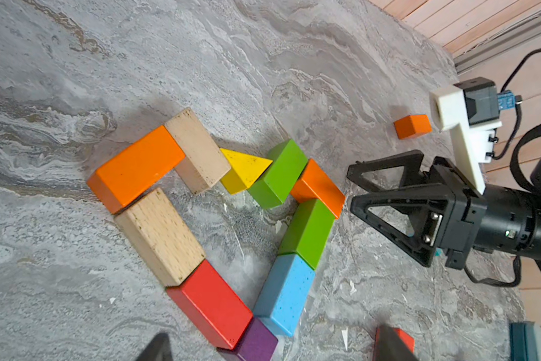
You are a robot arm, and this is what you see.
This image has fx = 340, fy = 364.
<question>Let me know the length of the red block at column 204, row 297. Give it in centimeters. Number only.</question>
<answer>5.7</answer>
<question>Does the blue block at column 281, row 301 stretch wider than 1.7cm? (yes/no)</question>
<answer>Yes</answer>
